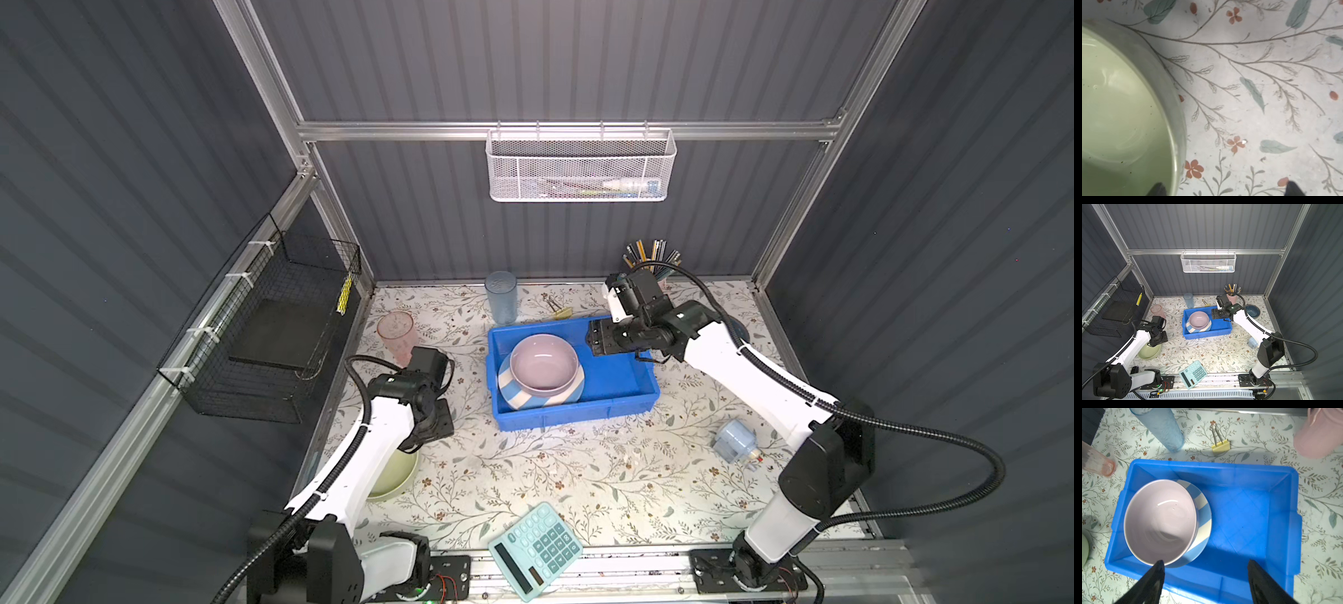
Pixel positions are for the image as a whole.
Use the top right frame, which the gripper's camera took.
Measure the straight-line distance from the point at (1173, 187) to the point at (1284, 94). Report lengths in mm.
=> 107 mm
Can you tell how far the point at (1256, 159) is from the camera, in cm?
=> 20.1 cm
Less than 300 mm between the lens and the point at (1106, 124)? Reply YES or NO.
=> YES
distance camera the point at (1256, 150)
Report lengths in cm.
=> 19.9 cm
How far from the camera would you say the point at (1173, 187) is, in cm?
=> 13.4 cm
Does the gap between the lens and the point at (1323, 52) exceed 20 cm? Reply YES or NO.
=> NO
